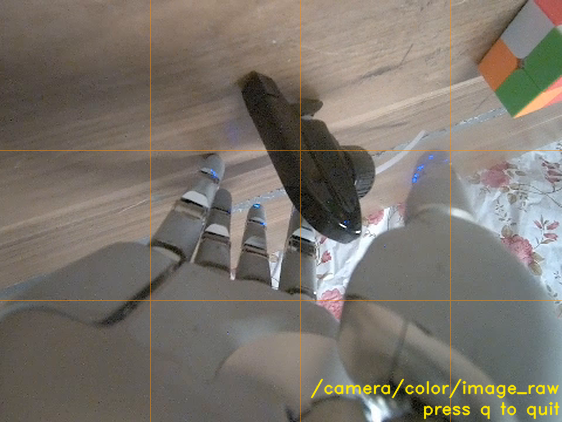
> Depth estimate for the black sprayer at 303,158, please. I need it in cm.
about 12.1cm
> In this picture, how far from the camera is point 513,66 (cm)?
about 17.9cm
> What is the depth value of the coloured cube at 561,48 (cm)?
about 15.1cm
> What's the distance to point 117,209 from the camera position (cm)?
about 19.3cm
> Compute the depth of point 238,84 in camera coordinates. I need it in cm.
about 13.8cm
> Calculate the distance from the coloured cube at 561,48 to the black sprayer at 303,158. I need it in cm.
about 17.1cm
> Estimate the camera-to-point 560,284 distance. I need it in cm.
about 46.7cm
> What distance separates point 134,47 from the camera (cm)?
about 10.6cm
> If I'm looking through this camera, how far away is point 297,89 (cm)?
about 15.6cm
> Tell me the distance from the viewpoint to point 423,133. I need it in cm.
about 27.6cm
